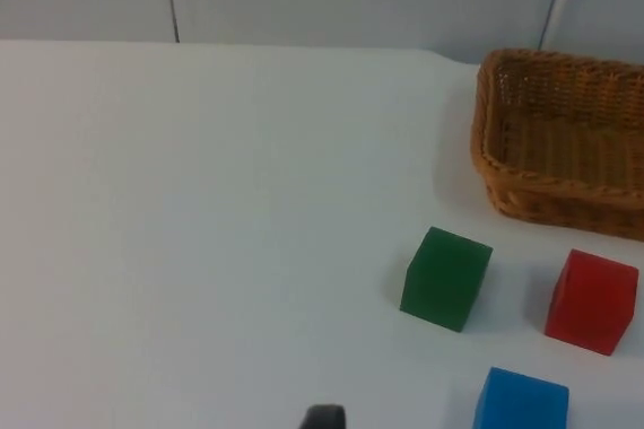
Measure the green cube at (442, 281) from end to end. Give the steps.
Physical size ≈ 6.7 cm
Endpoints: (428, 321), (459, 235)
Size in pixels = √((459 − 428)² + (321 − 235)²) = 91 px
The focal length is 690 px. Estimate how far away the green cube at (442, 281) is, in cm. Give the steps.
Depth = focal length × physical size ÷ size in pixels = 690 × 6.7 ÷ 91 = 50.8 cm
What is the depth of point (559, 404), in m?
0.42
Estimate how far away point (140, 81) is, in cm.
69.3
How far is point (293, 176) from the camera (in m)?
0.62
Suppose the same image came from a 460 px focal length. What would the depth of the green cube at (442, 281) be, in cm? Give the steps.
Depth = focal length × physical size ÷ size in pixels = 460 × 6.7 ÷ 91 = 33.9 cm
